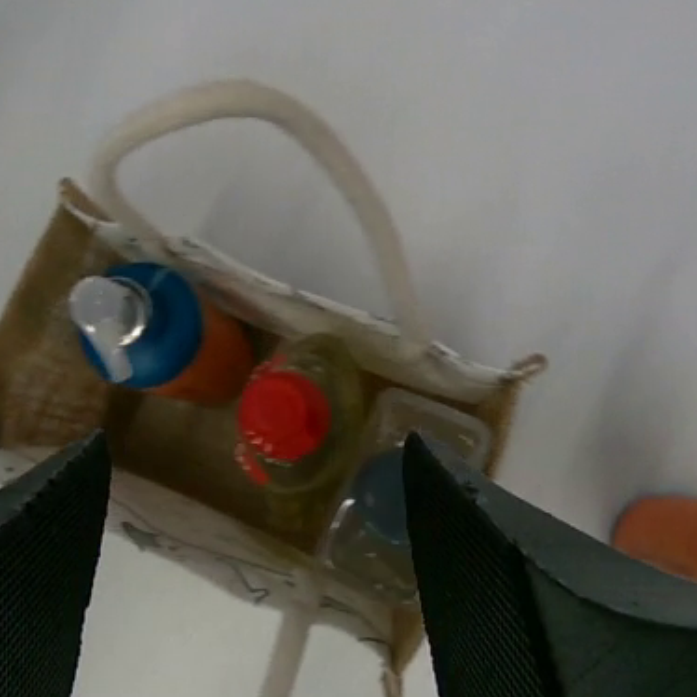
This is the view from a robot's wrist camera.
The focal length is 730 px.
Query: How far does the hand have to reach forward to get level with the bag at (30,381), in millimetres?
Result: 125 mm
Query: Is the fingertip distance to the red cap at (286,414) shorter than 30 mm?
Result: No
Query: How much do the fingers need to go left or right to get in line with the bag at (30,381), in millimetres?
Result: 109 mm left
